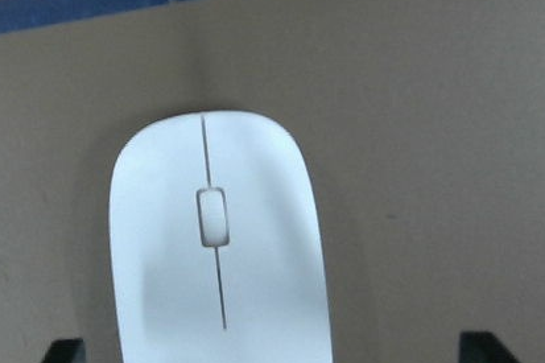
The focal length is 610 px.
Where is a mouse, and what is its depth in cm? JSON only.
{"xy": [218, 273], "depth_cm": 16.8}
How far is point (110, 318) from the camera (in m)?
0.191
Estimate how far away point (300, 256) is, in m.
0.168
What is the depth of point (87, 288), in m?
0.189
